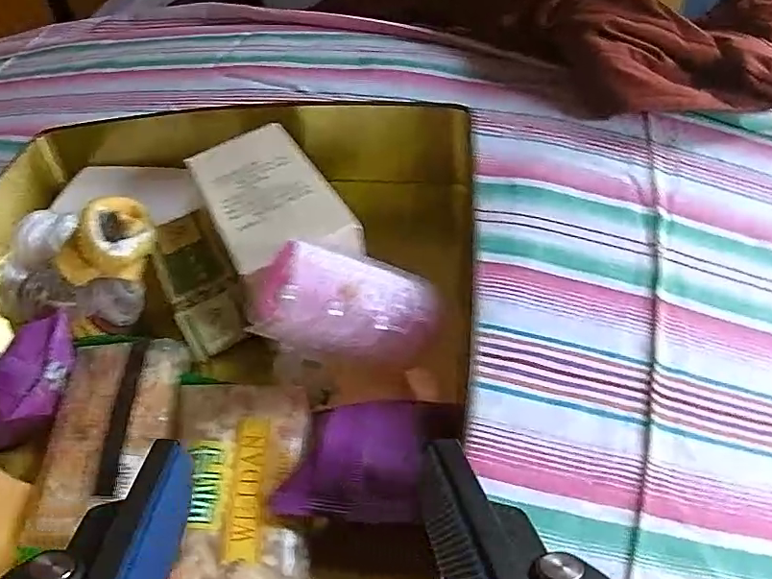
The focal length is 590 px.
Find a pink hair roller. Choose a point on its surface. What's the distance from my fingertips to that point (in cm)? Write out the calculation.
Where the fingertips would meet: at (309, 457), depth ≈ 12.9 cm
Pink hair roller: at (315, 298), depth ≈ 20.0 cm
Forward = object depth − fingertip depth = 20.0 − 12.9 = 7.1 cm
Right of the fingertips ≈ 0.3 cm
Down from the fingertips ≈ -3.5 cm
Distance = √(forward² + right² + down²) = √(7.1² + 0.3² + (-3.5)²) = 7.9 cm
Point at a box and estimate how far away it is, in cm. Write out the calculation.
Position in the image: (267, 194)
Edges: (218, 233), (327, 182)
Apparent size = √((327 − 218)² + (233 − 182)²) = 120 px
Actual size ≈ 5.2 cm
Distance from the camera = focal length × actual size ÷ apparent size = 590 × 5.2 ÷ 120 = 25.6 cm
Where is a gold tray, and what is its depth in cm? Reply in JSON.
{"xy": [400, 163], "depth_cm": 31.8}
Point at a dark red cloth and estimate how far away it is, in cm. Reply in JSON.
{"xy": [758, 51], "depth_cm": 31.7}
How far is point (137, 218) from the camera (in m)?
0.29
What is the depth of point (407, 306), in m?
0.21
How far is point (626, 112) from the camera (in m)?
0.33
